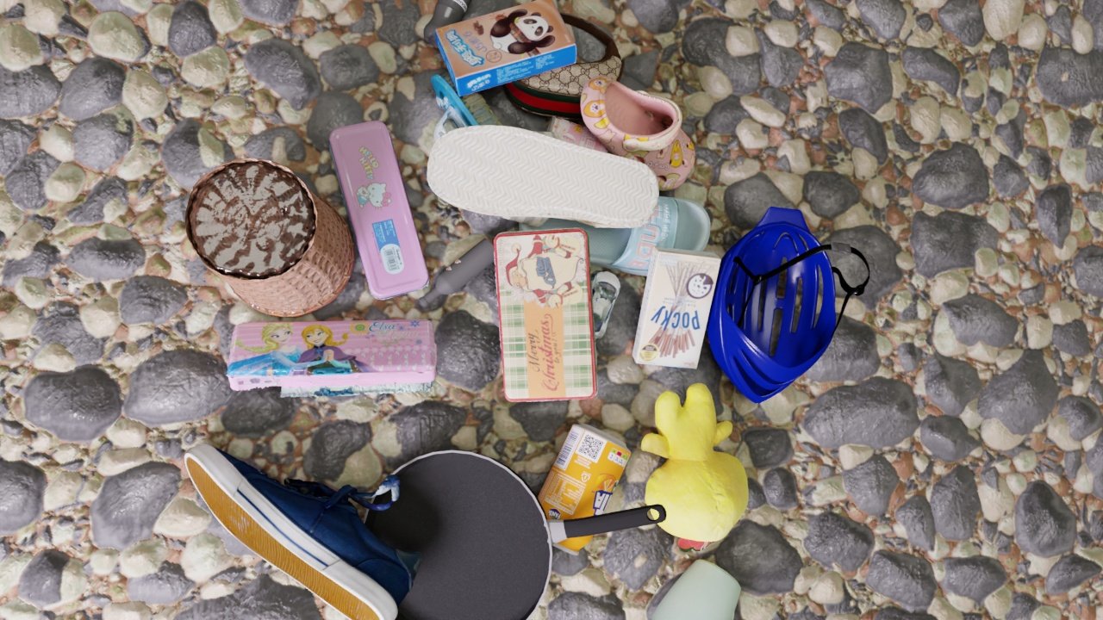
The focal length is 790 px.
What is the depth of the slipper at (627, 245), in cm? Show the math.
Edges: (520, 228), (710, 221)
Actual span across the line of sight ≈ 23.7 cm
Span in the image = √((710 - 520)² + (228 - 221)²) = 190 px
Depth = focal length × actual span / span in the image = 790 × 23.7 / 190 = 98.5 cm
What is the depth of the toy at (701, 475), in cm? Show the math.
Edges: (665, 391), (709, 545)
Actual span across the line of sight ≈ 19.6 cm
Span in the image = √((709 - 665)² + (545 - 391)²) = 160 px
Depth = focal length × actual span / span in the image = 790 × 19.6 / 160 = 96.8 cm
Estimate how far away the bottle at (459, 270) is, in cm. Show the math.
Edges: (417, 306), (493, 247)
Actual span across the line of sight ≈ 11.8 cm
Span in the image = √((493 - 417)² + (306 - 247)²) = 96 px
Depth = focal length × actual span / span in the image = 790 × 11.8 / 96 = 97.1 cm
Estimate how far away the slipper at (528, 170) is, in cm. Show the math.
Edges: (429, 158), (658, 200)
Actual span across the line of sight ≈ 27.5 cm
Span in the image = √((658 - 429)² + (200 - 158)²) = 233 px
Depth = focal length × actual span / span in the image = 790 × 27.5 / 233 = 93.2 cm
